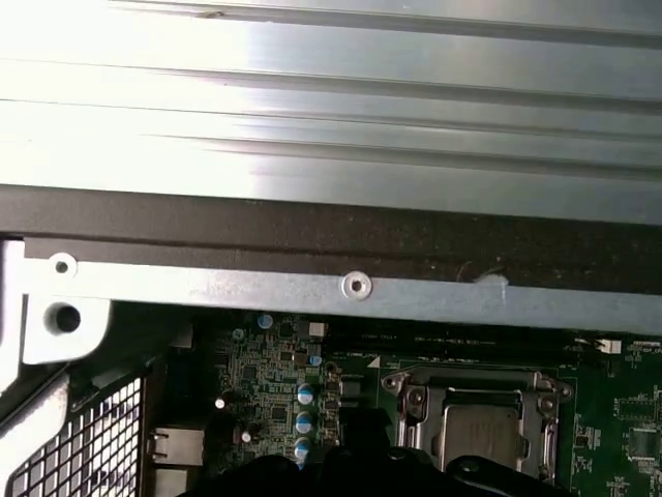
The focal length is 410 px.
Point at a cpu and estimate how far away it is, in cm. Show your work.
Location: (480, 435)
Edge pixels: (440, 437), (518, 434)
Apparent size = √((518 − 440)² + (437 − 434)²) = 78 px
True size ≈ 4.1 cm
Distance from the camera = focal length × true size / apparent size = 410 × 4.1 / 78 = 21.6 cm
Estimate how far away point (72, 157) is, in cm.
24.4
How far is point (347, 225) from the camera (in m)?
0.068
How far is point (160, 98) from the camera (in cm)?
24.2
